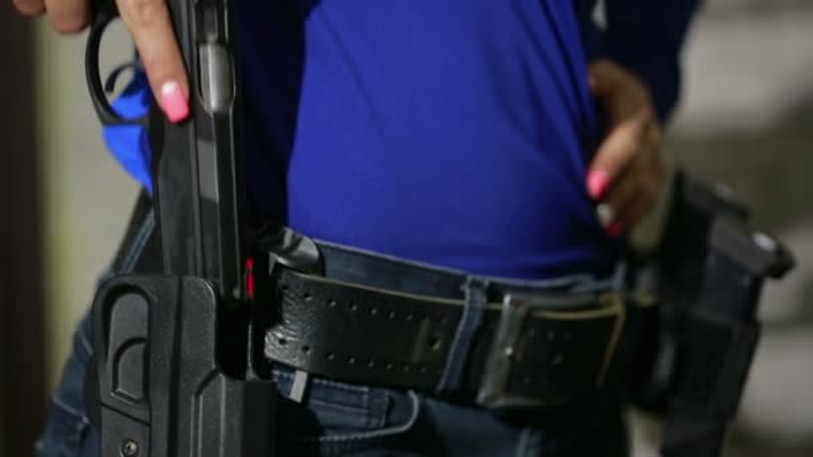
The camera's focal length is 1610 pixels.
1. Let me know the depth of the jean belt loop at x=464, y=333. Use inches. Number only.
29.6
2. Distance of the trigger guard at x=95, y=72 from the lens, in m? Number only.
0.703
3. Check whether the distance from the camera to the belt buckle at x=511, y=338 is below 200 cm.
yes
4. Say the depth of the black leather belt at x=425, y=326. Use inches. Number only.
29.1
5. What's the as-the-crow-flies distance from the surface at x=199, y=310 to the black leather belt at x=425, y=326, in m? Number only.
0.114
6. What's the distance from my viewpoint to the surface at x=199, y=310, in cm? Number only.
68.0
